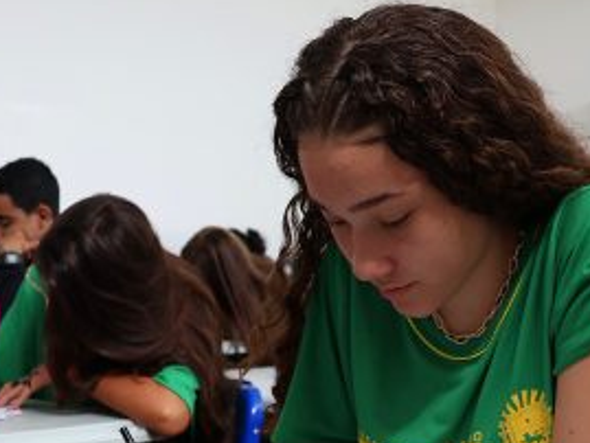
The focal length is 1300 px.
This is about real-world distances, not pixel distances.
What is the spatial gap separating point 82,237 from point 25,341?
17.3 inches

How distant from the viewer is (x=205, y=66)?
6870 mm

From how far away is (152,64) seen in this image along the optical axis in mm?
6637

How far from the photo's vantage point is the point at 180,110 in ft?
22.2

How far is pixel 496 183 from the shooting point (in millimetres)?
1167

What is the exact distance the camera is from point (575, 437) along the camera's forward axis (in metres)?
1.08

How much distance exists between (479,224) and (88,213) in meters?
1.28

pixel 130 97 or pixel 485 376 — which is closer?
pixel 485 376

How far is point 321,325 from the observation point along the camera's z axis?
135cm

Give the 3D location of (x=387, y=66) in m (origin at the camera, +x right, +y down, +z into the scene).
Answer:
(0.08, -0.13, 1.14)

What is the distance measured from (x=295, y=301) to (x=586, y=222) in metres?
0.35

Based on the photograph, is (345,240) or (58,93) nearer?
(345,240)

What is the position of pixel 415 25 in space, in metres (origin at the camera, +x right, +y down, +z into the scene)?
(0.11, -0.18, 1.18)

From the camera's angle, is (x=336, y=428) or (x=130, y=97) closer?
(x=336, y=428)

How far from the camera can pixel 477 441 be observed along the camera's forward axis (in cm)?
117

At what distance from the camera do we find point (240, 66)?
23.1ft

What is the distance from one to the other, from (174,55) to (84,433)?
189 inches

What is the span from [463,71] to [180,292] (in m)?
1.36

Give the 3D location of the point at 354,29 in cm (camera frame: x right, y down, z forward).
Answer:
(5, -17, 120)

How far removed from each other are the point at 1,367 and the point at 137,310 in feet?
1.51

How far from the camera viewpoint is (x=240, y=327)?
3.61 meters
